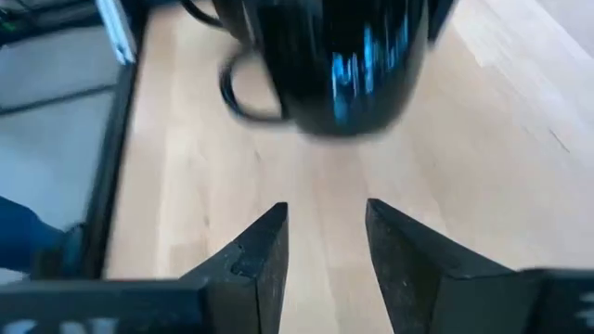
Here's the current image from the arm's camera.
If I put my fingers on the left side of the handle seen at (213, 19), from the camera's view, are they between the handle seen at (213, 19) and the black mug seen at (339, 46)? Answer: no
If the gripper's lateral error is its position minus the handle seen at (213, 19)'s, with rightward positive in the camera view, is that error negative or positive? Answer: positive
